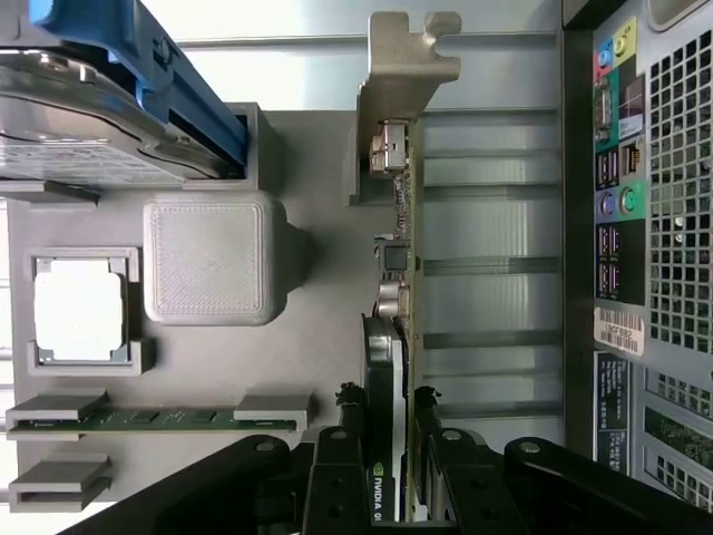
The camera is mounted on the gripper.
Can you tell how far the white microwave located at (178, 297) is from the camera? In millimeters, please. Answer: The camera can't see the white microwave from here.
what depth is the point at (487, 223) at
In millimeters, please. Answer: 234 millimeters
